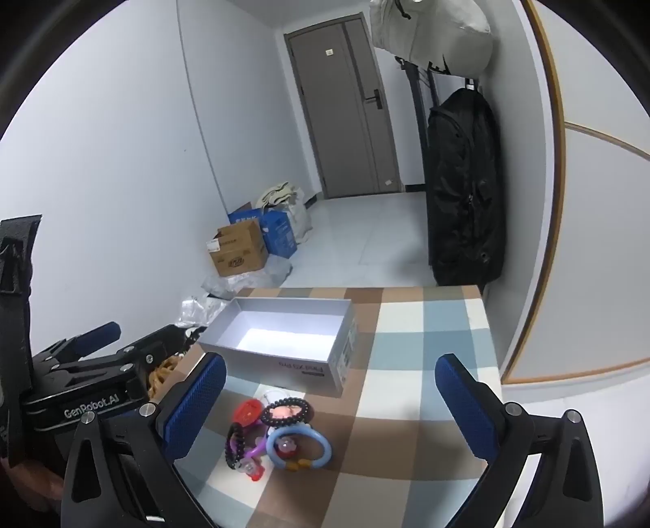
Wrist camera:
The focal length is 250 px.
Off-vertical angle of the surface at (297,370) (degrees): 1°
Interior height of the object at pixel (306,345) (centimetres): 6.0 cm
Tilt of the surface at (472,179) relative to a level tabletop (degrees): 88°
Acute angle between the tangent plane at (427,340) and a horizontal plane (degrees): 0°
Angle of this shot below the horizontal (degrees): 27°
